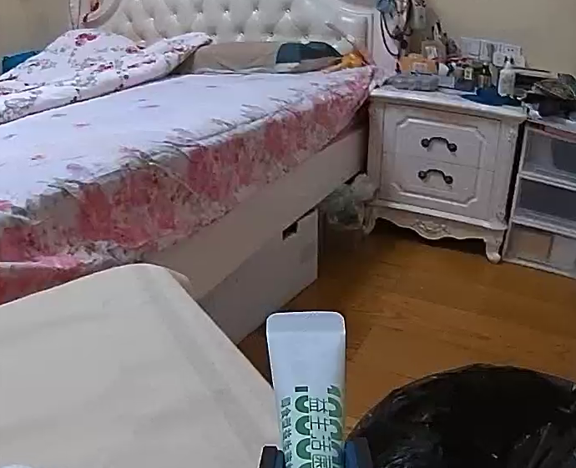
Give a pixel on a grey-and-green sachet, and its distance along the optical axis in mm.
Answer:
(311, 443), 109 mm

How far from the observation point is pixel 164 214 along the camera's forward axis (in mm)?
919

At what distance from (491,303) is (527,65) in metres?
1.028

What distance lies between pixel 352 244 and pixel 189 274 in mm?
883

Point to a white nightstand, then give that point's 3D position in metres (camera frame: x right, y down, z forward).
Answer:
(445, 155), at (0.534, -0.284, 1.703)

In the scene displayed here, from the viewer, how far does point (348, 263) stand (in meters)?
1.737

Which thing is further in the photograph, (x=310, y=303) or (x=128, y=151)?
(x=310, y=303)

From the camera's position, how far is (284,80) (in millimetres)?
1617

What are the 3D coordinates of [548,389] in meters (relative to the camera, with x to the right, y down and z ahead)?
(0.204, 0.114, 0.349)

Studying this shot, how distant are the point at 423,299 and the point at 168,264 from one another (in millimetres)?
876

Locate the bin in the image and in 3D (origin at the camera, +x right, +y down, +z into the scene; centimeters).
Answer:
[516, 435], at (18.9, 15.9, 36.7)

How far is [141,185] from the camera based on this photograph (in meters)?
0.851

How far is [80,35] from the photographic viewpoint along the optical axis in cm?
233.8

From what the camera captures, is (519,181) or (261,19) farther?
(261,19)

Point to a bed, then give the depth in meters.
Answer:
(73, 151), 0.862 meters

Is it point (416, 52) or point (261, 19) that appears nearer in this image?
point (416, 52)

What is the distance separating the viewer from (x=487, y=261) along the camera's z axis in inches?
69.51

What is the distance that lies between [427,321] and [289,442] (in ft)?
4.555

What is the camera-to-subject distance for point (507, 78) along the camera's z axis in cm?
169.5

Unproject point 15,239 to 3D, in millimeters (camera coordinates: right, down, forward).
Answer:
(-367, -8, 625)

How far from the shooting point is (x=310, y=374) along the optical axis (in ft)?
0.433
